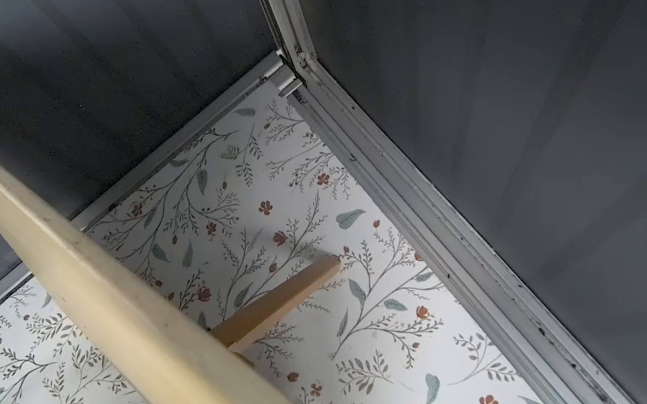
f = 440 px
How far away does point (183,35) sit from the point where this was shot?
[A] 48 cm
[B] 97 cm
A
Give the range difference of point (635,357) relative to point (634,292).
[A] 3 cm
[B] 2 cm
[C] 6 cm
C
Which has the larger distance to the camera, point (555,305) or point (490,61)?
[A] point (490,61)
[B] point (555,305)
B
